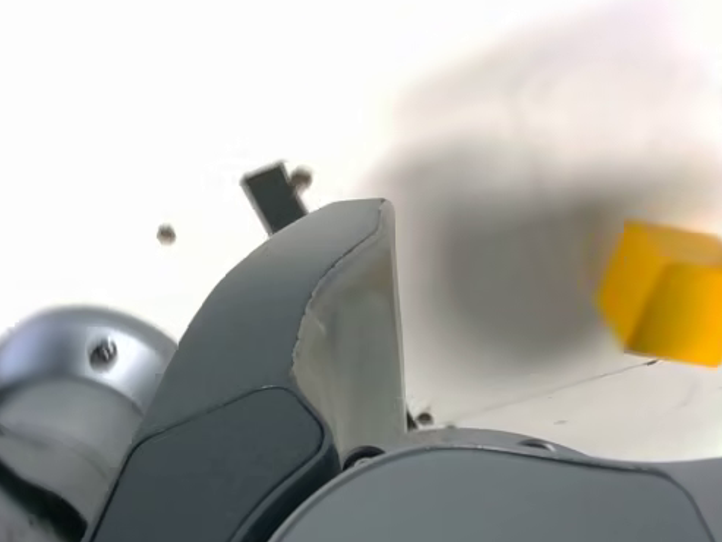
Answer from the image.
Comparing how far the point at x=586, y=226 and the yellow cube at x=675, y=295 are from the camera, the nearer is the yellow cube at x=675, y=295.
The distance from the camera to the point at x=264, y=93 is 21.6 cm.
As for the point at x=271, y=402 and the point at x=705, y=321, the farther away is the point at x=705, y=321.
